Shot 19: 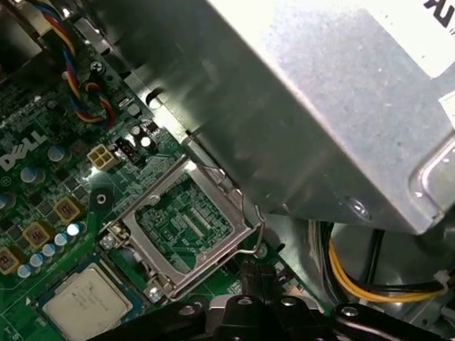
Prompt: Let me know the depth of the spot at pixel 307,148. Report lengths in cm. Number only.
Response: 6.5

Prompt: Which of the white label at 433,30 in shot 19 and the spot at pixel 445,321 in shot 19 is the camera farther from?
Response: spot at pixel 445,321 in shot 19

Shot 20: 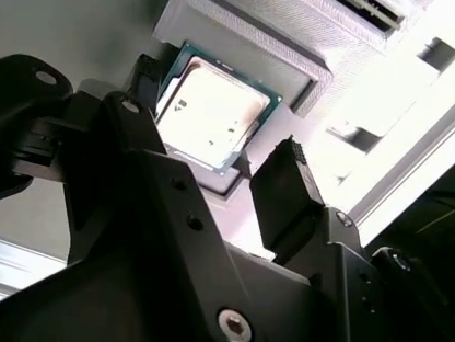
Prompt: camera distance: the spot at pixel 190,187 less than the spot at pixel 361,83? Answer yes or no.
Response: Yes

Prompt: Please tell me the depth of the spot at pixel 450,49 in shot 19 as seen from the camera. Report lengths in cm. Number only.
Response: 5.5

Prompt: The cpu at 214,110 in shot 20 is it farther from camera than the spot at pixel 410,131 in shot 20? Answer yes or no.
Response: No

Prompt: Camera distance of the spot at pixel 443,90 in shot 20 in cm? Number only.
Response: 17.5

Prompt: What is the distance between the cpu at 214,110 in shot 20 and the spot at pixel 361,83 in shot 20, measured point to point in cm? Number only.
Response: 5.8

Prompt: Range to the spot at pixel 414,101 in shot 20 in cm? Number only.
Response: 17.6

